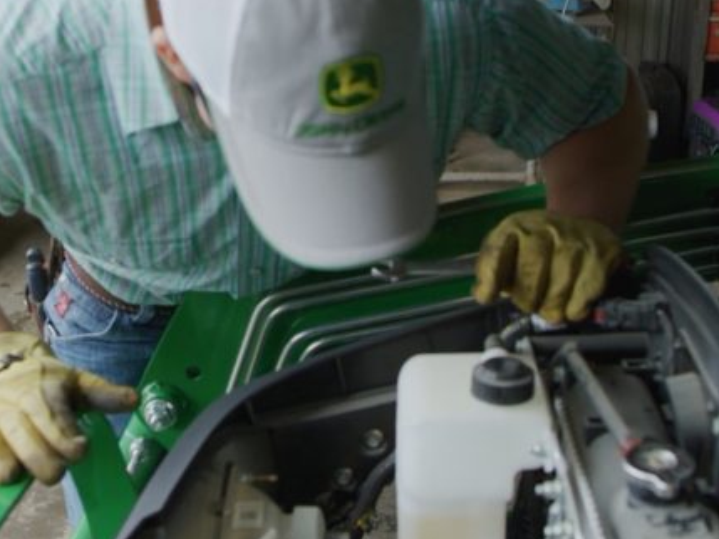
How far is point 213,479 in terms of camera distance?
3.57ft

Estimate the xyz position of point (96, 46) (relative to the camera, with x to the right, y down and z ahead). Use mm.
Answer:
(-278, -237, 1198)

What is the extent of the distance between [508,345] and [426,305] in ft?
1.04

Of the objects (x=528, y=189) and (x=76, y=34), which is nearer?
(x=76, y=34)

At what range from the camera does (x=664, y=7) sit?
482cm

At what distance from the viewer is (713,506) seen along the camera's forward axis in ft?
2.85

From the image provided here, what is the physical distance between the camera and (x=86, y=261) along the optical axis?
1.53 metres

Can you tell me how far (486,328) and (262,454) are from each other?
28 centimetres

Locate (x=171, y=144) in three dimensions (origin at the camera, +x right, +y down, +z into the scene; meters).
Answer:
(-0.21, -0.14, 1.24)

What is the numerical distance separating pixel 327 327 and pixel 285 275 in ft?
0.27

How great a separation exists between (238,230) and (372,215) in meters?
0.31

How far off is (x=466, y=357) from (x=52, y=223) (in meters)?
0.56

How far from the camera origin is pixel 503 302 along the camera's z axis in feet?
4.02

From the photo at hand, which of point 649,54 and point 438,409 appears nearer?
point 438,409

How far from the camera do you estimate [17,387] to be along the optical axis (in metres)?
1.13

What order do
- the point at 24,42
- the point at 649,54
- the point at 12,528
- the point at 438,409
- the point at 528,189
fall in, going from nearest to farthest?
1. the point at 438,409
2. the point at 24,42
3. the point at 528,189
4. the point at 12,528
5. the point at 649,54

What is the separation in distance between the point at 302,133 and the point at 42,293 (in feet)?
3.38

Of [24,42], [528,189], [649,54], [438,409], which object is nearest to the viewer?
[438,409]

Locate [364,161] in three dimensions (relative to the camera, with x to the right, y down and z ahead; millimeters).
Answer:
(5, -97, 1013)

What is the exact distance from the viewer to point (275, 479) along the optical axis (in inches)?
45.9

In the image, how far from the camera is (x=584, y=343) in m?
1.10

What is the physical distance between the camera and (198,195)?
1.29 metres

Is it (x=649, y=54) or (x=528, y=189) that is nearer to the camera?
(x=528, y=189)
